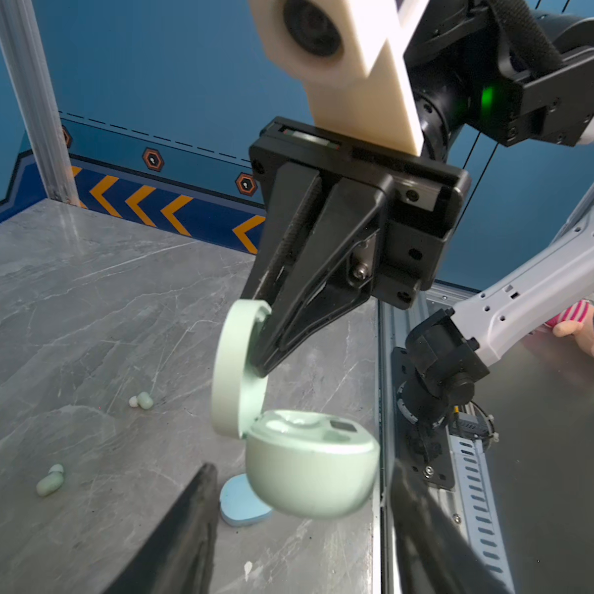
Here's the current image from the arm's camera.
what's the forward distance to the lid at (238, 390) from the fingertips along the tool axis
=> I'd say 28 millimeters.
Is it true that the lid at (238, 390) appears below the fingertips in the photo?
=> No.
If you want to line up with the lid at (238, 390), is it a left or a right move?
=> Left, judging by the image.
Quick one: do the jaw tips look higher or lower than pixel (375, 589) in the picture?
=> The jaw tips are higher in the picture.
